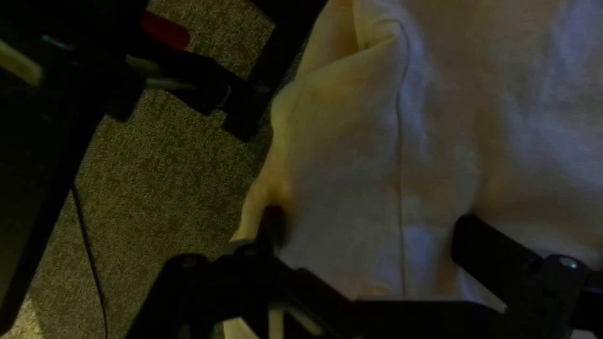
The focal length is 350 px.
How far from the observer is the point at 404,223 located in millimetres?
152

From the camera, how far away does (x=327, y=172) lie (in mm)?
144

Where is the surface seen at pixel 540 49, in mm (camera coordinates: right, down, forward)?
(90, -46, 132)

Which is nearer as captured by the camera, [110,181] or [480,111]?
[480,111]

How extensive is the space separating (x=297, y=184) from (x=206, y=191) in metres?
0.963

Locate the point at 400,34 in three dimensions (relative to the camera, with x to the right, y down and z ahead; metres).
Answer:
(0.037, -0.052, 0.131)

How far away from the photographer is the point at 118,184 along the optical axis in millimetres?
1112

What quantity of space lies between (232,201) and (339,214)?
0.930 metres

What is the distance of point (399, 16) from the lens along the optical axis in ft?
0.435

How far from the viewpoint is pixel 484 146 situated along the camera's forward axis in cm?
14.3

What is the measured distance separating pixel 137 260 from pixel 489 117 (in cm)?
123.7

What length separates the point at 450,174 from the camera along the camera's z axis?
14.6cm

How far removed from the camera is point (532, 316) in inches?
3.18

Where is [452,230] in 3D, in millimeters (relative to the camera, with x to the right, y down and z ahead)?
(67, 26, 155)

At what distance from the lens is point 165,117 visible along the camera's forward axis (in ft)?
3.472

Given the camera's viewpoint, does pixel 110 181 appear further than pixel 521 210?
Yes

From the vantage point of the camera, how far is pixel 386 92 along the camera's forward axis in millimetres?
135

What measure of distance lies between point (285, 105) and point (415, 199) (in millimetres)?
69

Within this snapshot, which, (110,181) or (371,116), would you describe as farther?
(110,181)

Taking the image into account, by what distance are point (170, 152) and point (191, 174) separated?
0.303 feet

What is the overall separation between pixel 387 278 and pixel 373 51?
9.7 centimetres
